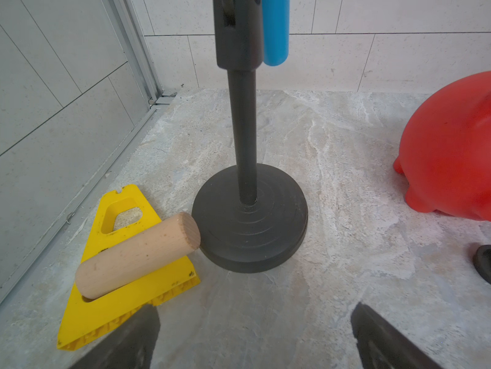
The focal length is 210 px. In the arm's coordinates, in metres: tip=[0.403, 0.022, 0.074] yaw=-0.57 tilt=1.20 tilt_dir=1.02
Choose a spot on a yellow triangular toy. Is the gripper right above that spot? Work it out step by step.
Yellow triangular toy: at (113, 309)
Going straight down, the gripper lands at: (259, 337)
Offset right in the picture ≈ -0.101 m
Offset up in the picture ≈ 0.013 m
Picture right, in the arm's axes = (cos(yaw), sin(yaw)) = (cos(-0.57), sin(-0.57)) = (0.842, -0.540)
Picture up, in the arm's axes = (-sin(yaw), cos(yaw)) = (0.540, 0.842)
Move = offset right * picture right + offset up * picture up = -0.101 * (0.842, -0.540) + 0.013 * (0.540, 0.842) = (-0.078, 0.065) m
Target = tip + move = (0.403, 0.022) + (-0.078, 0.065) = (0.325, 0.087) m
Length of the move = sqrt((-0.078)^2 + 0.065^2) = 0.102 m
Lined up (within 0.02 m)? 0.102 >= 0.02, so no
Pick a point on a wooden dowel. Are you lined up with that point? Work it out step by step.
Wooden dowel: at (139, 255)
Going straight down, the gripper lands at: (259, 337)
Offset right in the picture ≈ -0.083 m
Offset up in the picture ≈ 0.040 m
Picture right, in the arm's axes = (cos(yaw), sin(yaw)) = (cos(-0.57), sin(-0.57)) = (0.842, -0.540)
Picture up, in the arm's axes = (-sin(yaw), cos(yaw)) = (0.540, 0.842)
Move = offset right * picture right + offset up * picture up = -0.083 * (0.842, -0.540) + 0.040 * (0.540, 0.842) = (-0.048, 0.079) m
Target = tip + move = (0.403, 0.022) + (-0.048, 0.079) = (0.355, 0.101) m
Length of the move = sqrt((-0.048)^2 + 0.079^2) = 0.092 m
Lined up (within 0.02 m)? 0.092 >= 0.02, so no
